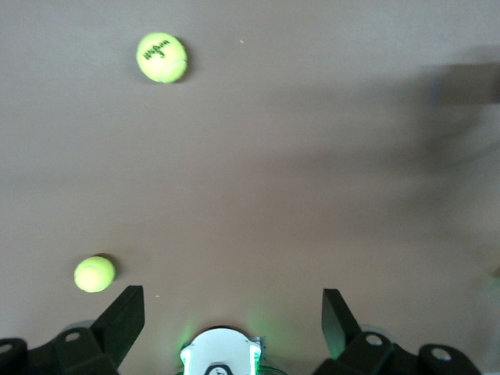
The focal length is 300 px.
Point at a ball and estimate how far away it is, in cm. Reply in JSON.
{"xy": [162, 58], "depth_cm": 42.1}
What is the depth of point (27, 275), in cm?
61.1
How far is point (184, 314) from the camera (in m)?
0.678
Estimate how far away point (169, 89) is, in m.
0.495
